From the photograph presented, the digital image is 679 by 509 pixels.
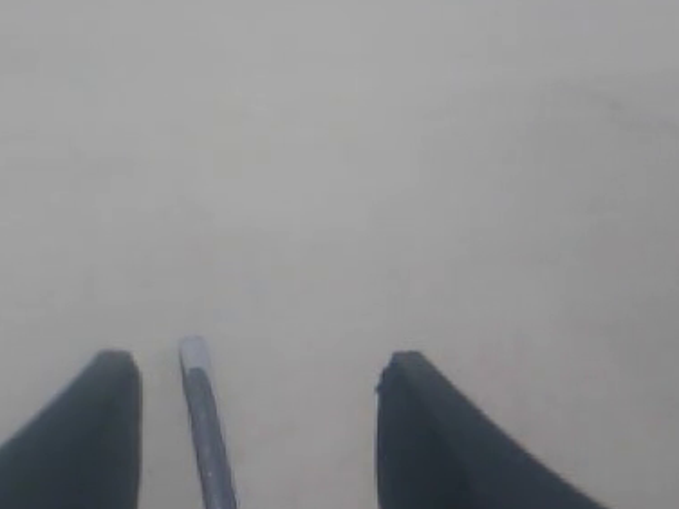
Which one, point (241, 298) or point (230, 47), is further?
point (230, 47)

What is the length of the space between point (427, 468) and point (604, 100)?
368 millimetres

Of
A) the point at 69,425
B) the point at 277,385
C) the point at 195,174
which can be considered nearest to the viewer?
the point at 69,425

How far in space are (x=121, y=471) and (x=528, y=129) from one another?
34.1cm

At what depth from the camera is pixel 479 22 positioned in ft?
1.493

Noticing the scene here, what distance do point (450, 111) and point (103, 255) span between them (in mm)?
175

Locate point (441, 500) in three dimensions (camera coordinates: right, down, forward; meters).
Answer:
(0.010, 0.025, 0.093)

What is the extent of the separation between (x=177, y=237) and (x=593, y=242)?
0.173 metres

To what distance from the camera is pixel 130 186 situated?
14.24 inches

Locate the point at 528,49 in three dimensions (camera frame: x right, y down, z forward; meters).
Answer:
(0.094, -0.103, 0.448)

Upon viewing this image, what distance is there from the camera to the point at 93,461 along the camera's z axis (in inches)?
3.48

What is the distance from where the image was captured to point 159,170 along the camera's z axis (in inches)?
14.53

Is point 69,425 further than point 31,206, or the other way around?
point 31,206

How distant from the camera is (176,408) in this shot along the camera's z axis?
12.25 inches

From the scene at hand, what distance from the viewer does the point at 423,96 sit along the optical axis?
0.418 m

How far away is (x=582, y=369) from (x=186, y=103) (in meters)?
0.199

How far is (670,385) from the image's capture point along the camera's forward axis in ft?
1.147

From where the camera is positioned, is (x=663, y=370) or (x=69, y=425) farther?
(x=663, y=370)

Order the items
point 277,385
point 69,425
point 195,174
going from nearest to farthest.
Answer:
point 69,425, point 277,385, point 195,174

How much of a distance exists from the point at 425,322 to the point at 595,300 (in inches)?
2.80

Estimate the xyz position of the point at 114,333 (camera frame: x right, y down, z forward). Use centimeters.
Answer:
(-8.3, 2.9, 32.3)

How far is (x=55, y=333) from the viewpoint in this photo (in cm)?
31.9

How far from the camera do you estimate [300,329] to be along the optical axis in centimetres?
33.7
